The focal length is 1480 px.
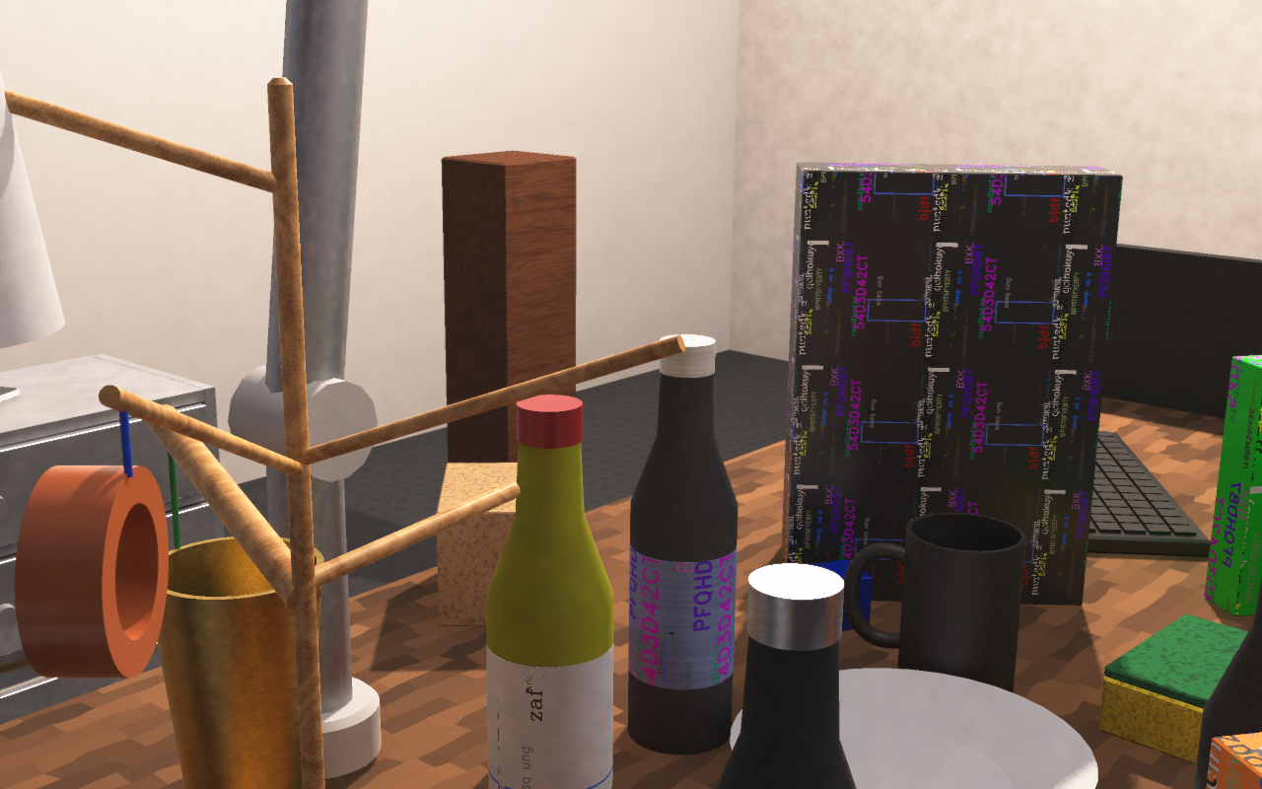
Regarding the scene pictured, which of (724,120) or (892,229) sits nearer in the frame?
(892,229)

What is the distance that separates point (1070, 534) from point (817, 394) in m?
0.204

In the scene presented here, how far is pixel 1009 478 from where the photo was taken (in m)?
1.022

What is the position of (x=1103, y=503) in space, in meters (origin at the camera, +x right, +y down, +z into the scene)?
(0.388, 0.089, 1.216)

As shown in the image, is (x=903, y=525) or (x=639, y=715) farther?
(x=903, y=525)

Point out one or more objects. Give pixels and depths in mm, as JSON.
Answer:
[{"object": "bottle", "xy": [549, 619], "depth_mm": 666}, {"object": "cup", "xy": [230, 670], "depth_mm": 595}]

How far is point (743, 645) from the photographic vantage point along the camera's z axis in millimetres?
973

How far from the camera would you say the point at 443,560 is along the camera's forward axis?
985mm

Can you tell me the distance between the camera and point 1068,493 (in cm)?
102.4

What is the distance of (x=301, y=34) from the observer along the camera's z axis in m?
0.727

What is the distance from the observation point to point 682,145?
469.0cm

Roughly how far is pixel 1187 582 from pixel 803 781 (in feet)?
2.358

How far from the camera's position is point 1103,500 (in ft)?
3.990

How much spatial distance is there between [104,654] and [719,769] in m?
0.534

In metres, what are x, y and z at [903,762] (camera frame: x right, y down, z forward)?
(0.150, 0.203, 0.816)

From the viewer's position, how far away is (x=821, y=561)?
1042 millimetres

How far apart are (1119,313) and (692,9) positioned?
10.644 feet
